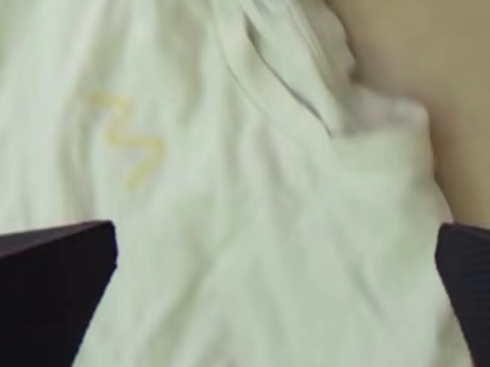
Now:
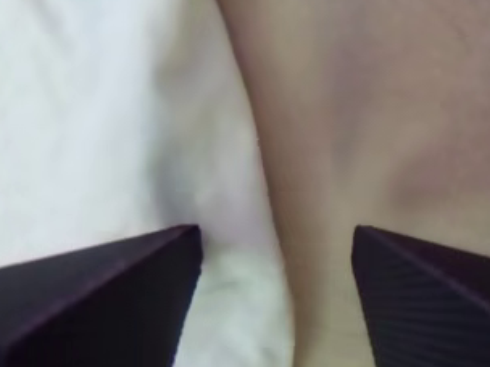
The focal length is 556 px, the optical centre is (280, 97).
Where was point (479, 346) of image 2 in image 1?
on the gripper
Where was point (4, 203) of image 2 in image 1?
out of view
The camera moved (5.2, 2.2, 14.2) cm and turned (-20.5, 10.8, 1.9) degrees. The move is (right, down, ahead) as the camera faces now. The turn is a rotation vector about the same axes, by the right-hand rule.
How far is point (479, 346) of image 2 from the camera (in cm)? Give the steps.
Same point in image 1: it moves with the camera, so can't triangulate
Depth by eye: about 5.4 cm
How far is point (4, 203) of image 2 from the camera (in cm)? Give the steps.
Same point in image 1: out of view, so can't triangulate
Depth by eye: about 14.2 cm
